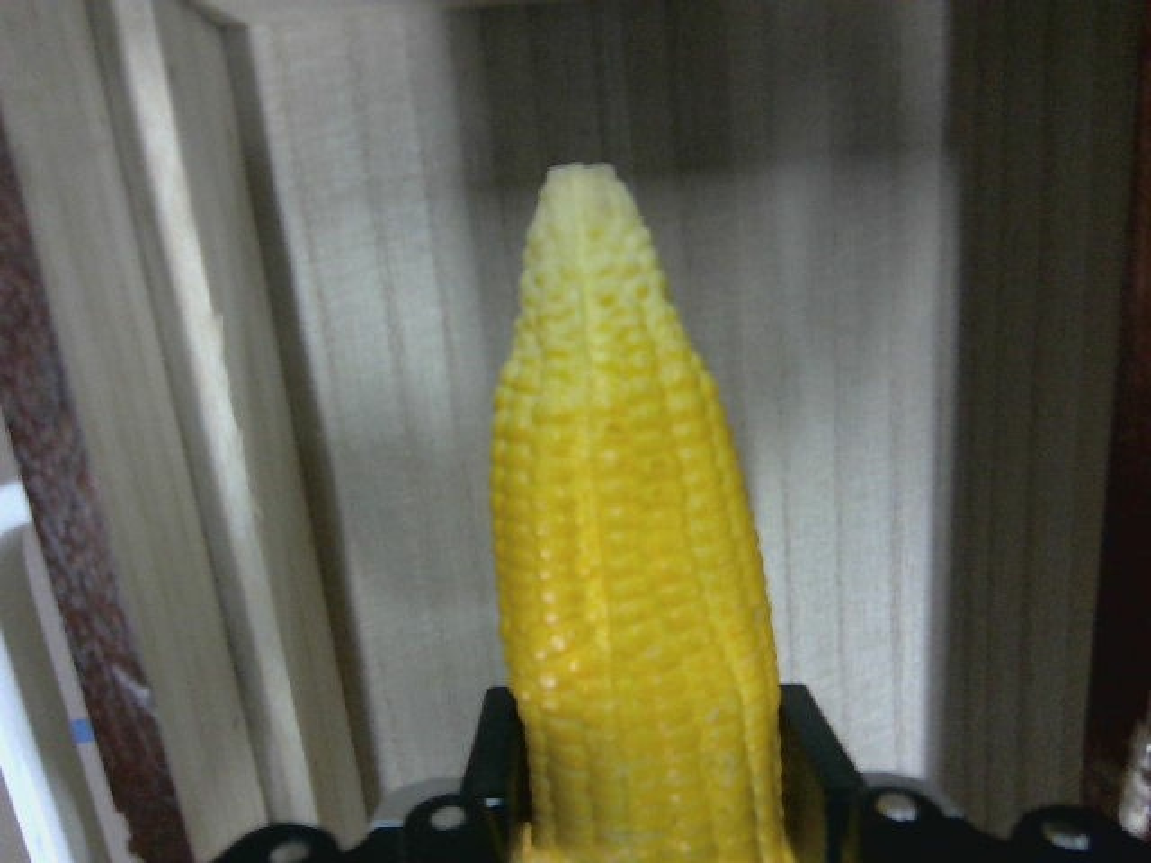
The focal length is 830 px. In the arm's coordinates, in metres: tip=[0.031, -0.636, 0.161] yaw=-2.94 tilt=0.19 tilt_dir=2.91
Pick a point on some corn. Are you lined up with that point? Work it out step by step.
Corn: at (633, 597)
Going straight down, the gripper lands at: (645, 733)
Gap right in the image ≈ -0.007 m
Gap up in the image ≈ 0.037 m
Image right, in the arm's axes = (cos(yaw), sin(yaw)) = (cos(-2.94), sin(-2.94)) = (-0.980, -0.200)
Image up, in the arm's axes = (-sin(yaw), cos(yaw)) = (0.200, -0.980)
Move = gap right · image right + gap up · image up = -0.007 · (-0.980, -0.200) + 0.037 · (0.200, -0.980) = (0.014, -0.035) m
New position = tip + move = (0.031, -0.636) + (0.014, -0.035) = (0.045, -0.671) m
Length of the move = √(0.014² + (-0.035)²) = 0.038 m
Lined up (within 0.02 m)? 0.038 ≥ 0.02, so no
